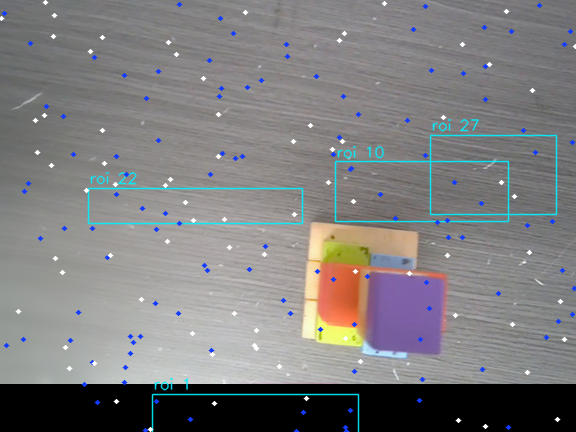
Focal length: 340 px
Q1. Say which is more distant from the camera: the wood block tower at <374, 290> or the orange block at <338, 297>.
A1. the orange block

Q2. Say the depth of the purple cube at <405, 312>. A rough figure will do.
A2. about 5 inches

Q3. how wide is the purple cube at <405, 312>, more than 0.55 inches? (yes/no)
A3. yes

